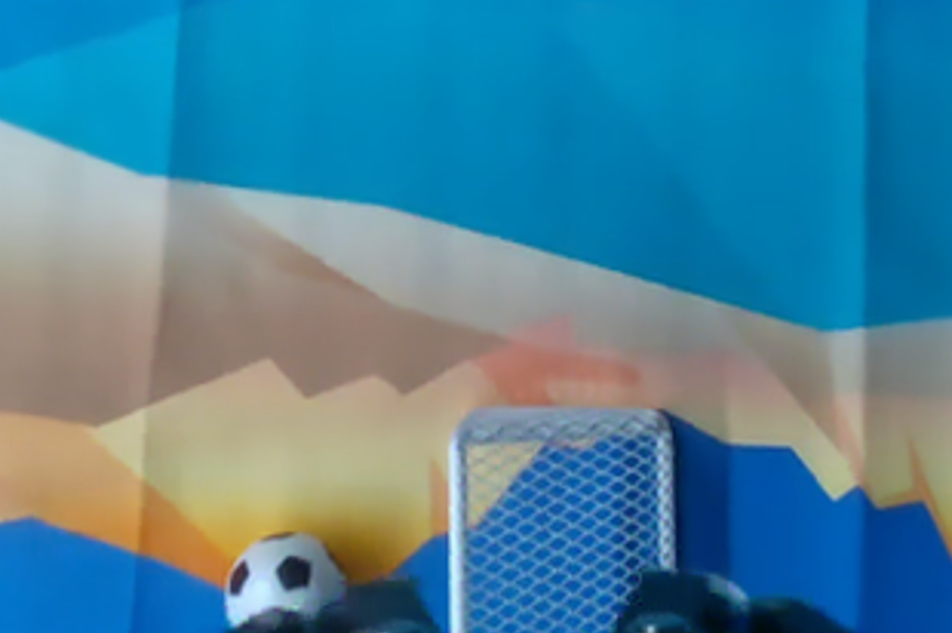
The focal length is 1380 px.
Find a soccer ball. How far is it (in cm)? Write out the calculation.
Pixel: (287, 576)
Edge pixels: (228, 583), (338, 569)
Size in pixels = √((338 − 228)² + (583 − 569)²) = 111 px
True size ≈ 3.1 cm
Distance = focal length × true size ÷ size in pixels = 1380 × 3.1 ÷ 111 = 38.5 cm
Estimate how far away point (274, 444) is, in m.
0.422
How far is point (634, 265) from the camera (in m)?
0.425
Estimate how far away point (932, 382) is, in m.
0.421
